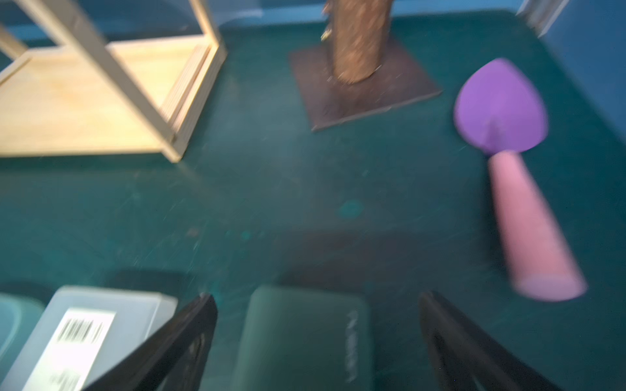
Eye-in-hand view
Give the end-effector-frame move to the dark base plate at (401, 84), all three parts. (Unit: centimeters) Move the gripper 9.9 cm right, 7.2 cm up and 21.1 cm forward.
